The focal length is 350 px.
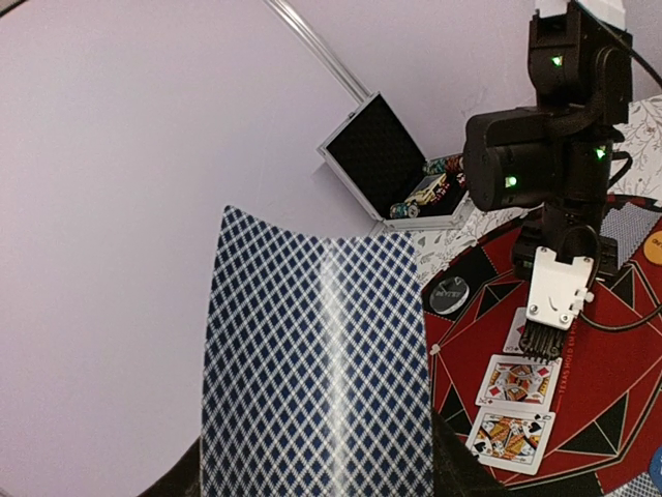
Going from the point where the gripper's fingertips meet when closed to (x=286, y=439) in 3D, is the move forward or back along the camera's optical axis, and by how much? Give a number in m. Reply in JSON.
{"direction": "back", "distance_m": 0.018}

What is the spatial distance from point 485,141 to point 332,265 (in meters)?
0.167

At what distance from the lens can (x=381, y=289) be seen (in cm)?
9.9

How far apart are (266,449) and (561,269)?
258mm

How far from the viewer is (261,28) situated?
73.7 centimetres

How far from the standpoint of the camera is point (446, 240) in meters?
0.590

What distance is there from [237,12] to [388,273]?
0.857 meters

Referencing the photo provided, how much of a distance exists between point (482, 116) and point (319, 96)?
2.149ft

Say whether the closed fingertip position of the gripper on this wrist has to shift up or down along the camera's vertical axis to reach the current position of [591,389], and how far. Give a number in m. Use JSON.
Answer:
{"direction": "down", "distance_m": 0.081}

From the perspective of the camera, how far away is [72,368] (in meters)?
0.463

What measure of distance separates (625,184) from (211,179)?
2.260ft

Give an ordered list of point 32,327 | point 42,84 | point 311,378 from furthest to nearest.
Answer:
point 42,84, point 32,327, point 311,378

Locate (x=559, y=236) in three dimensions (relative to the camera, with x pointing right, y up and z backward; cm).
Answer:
(18.8, 0.6, -24.5)

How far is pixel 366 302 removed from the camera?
0.096 m

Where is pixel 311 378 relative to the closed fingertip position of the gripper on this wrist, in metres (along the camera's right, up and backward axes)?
(-0.004, 0.018, 0.009)

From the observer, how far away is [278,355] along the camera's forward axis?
0.287ft

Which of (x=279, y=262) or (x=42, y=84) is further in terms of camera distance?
(x=42, y=84)

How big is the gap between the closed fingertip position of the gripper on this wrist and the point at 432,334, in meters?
0.391

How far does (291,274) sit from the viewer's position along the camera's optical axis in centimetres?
10.1

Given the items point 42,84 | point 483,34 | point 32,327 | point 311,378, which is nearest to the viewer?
point 311,378

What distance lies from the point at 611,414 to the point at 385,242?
11.23 inches

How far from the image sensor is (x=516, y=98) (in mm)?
634

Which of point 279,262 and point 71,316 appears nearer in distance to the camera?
point 279,262

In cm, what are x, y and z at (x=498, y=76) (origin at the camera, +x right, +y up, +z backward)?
(35.3, 34.8, -61.9)

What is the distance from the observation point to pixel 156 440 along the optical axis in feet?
1.708

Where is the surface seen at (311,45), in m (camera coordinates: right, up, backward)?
(-0.041, 0.504, -0.800)

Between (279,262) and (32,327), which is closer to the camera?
(279,262)
